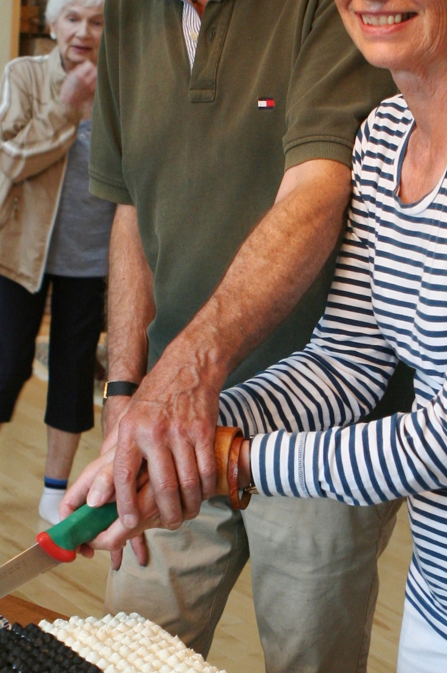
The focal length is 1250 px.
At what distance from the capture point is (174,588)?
1630mm

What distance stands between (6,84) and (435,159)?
3.02 m

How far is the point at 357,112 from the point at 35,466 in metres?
3.13

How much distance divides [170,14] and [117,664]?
96 cm

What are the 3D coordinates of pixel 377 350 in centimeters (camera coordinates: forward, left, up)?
(135, -17, -2)

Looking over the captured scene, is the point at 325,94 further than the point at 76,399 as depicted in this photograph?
No

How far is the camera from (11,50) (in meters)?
6.34

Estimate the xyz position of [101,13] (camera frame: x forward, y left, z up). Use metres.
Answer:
(3.99, 0.39, 1.02)

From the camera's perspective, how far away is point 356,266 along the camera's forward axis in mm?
1354

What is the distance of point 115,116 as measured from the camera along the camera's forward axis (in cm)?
182

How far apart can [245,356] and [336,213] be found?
18cm

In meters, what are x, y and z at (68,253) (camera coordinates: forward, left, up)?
(3.86, 0.48, 0.26)

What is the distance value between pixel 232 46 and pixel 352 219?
0.35 m

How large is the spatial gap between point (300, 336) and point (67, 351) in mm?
2350

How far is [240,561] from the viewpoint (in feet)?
5.53

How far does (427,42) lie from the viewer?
1.13 metres

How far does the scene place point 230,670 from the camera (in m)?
2.93

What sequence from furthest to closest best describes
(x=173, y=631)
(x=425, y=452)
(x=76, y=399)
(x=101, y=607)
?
(x=76, y=399), (x=101, y=607), (x=173, y=631), (x=425, y=452)

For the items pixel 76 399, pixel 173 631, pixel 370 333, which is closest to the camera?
pixel 370 333

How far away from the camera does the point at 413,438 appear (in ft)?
3.60

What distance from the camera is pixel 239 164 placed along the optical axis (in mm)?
1593

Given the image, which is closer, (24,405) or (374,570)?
(374,570)
